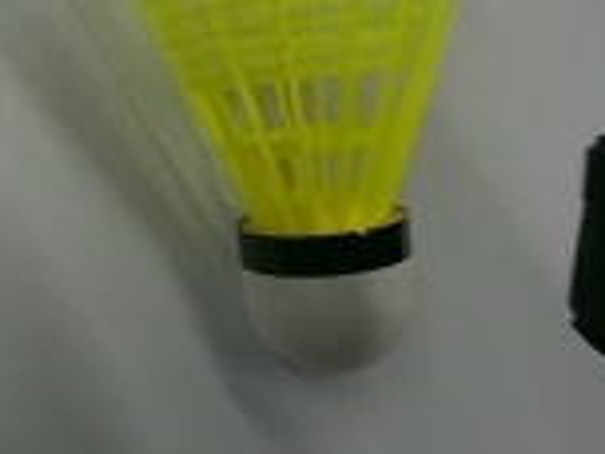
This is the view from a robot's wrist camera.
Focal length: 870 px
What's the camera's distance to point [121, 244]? About 141 mm
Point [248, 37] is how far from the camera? About 115 mm
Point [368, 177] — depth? About 126 mm
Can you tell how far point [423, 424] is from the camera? About 158 mm
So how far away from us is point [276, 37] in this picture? About 115 mm
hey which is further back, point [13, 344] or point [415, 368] Point [415, 368]
